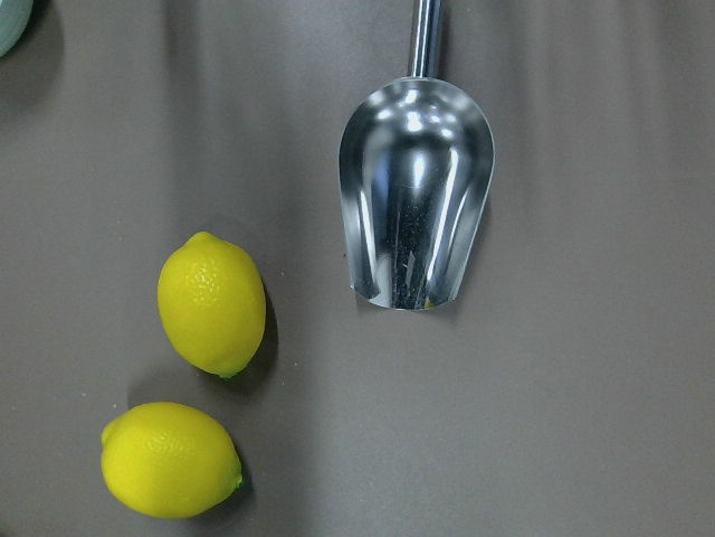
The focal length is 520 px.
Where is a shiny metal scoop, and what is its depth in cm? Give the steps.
Pixel: (416, 145)
Edge pixels: (340, 154), (493, 154)
Span in the image = 493 - 340 = 153 px
Real span ~ 9.7 cm
Depth = focal length * real span / span in the image = 520 * 9.7 / 153 = 33.0 cm
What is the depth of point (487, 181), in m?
0.333
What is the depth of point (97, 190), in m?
0.379
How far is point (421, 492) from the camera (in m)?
0.363
